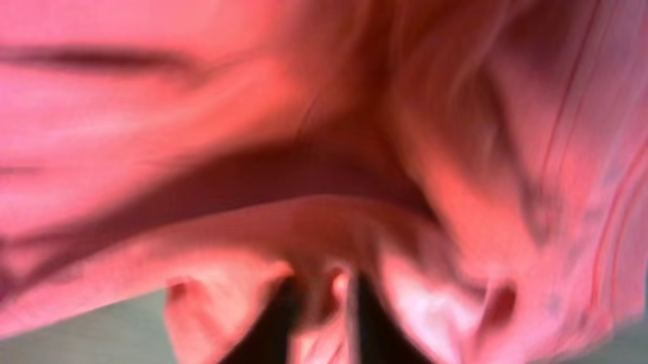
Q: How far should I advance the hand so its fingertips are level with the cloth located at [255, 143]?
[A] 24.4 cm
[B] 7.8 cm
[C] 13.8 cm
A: [B]
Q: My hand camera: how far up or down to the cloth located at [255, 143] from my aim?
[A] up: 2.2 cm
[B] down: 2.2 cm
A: [A]
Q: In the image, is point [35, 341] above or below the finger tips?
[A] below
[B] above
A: [A]
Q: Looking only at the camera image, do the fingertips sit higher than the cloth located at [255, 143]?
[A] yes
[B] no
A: [B]
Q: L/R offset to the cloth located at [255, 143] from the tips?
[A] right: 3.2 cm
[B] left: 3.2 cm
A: [B]
